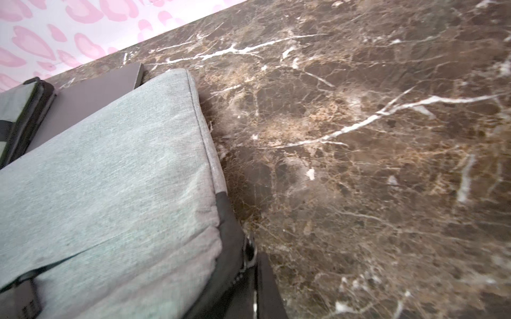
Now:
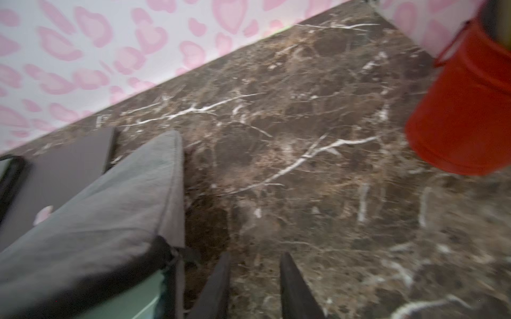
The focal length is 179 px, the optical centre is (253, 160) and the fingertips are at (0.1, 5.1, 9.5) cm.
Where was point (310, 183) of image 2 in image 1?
[385, 146]
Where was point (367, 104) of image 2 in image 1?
[480, 54]
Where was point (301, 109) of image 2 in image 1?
[376, 55]
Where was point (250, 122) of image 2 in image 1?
[305, 68]
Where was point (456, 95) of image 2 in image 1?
out of view
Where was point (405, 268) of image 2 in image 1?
out of view
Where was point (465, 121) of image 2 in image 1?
out of view
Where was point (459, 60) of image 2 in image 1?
out of view
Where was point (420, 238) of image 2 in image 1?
out of view
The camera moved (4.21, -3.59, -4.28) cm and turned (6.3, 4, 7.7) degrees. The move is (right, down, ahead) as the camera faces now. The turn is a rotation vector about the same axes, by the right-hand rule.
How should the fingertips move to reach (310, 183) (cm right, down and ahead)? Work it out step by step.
In image 1: (385, 146)
Lens distortion: small
Corrected for the turn = (385, 146) rotated by (-6.3, -4, -7.7) degrees = (364, 150)
Disparity in x = 364 − 310 = 54 px
Pixels from centre = 364 − 253 = 111 px
Depth = (focal length × move right − pixels from centre × move ahead) ÷ disparity = (179 × 4.21 − 111 × (-4.28)) ÷ 54 = (753.59 − (-475.08)) ÷ 54 = 1228.67 ÷ 54 = 22.8 cm
Right of the camera ≈ 7.3 cm
Down from the camera ≈ 2.7 cm
Offset = (right, down, depth) − fingertips = (7.3, 2.7, 22.8) − (0.1, 5.1, 9.5) = (7.2, -2.4, 13.3) cm
Between the fingers? no
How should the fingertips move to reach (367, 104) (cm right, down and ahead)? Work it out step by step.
In image 1: (480, 54)
Lens distortion: small
Corrected for the turn = (480, 54) rotated by (-6.3, -4, -7.7) degrees = (426, 61)
Disparity in x = 426 − 367 = 59 px
Pixels from centre = 426 − 253 = 173 px
Depth = (focal length × move right − pixels from centre × move ahead) ÷ disparity = (179 × 4.21 − 173 × (-4.28)) ÷ 59 = (753.59 − (-740.44)) ÷ 59 = 1494.03 ÷ 59 = 25.3 cm
Right of the camera ≈ 16.2 cm
Down from the camera ≈ -7.3 cm
Offset = (right, down, depth) − fingertips = (16.2, -7.3, 25.3) − (0.1, 5.1, 9.5) = (16.1, -12.4, 15.8) cm
Between the fingers? no
